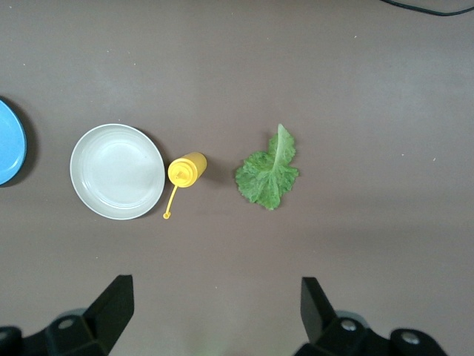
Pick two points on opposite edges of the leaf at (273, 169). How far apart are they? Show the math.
Actual size ≈ 13.8 cm
Opposite edges: (246, 198), (294, 149)
Size in the image = √((294 - 246)² + (198 - 149)²) = 69 px
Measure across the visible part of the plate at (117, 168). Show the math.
Actual size ≈ 19.8 cm
Opposite edges: (117, 124), (117, 219)
Size in the image = 219 - 124 = 95 px
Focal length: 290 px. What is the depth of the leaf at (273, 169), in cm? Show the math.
Distance = focal length × actual size / size in the image = 290 × 13.8 / 69 = 58.0 cm
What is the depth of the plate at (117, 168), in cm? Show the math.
Distance = focal length × actual size / size in the image = 290 × 19.8 / 95 = 60.4 cm
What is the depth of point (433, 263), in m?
0.616
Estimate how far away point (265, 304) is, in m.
0.648
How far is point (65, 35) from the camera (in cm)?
56.2
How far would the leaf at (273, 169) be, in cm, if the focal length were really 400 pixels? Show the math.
Distance = focal length × actual size / size in the image = 400 × 13.8 / 69 = 80.0 cm
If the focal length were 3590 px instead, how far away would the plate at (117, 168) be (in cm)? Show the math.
Distance = focal length × actual size / size in the image = 3590 × 19.8 / 95 = 748.2 cm
